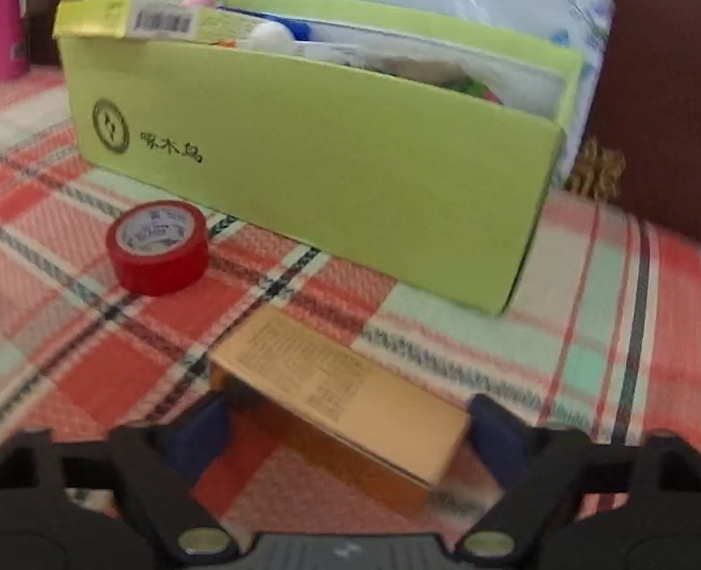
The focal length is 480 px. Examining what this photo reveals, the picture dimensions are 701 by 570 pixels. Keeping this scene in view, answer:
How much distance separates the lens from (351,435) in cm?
13.4

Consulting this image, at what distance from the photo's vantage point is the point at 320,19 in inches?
12.22

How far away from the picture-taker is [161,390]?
0.163 m

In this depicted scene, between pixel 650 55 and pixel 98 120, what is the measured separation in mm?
335

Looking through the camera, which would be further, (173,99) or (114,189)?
(114,189)

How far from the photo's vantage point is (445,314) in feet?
0.665

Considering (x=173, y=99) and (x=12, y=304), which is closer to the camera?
(x=12, y=304)

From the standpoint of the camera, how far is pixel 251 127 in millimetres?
199

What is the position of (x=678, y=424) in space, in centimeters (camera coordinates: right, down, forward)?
(13.7, 5.8, 16.3)

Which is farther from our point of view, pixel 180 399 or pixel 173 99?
pixel 173 99

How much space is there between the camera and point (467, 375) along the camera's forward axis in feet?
0.593

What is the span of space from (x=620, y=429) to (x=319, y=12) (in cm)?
31.7

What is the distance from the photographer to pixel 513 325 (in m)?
0.201

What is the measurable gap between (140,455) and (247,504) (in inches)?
2.68

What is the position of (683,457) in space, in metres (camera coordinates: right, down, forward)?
(0.063, 0.032, 0.072)

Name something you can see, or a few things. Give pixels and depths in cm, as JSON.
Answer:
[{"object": "gold-orange box", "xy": [337, 402], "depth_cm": 14.1}, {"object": "tape roll", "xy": [158, 246], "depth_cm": 19.6}, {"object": "storage box", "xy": [344, 167], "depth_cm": 19.0}]

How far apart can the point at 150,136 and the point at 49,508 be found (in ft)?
0.716

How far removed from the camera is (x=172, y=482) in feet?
0.233
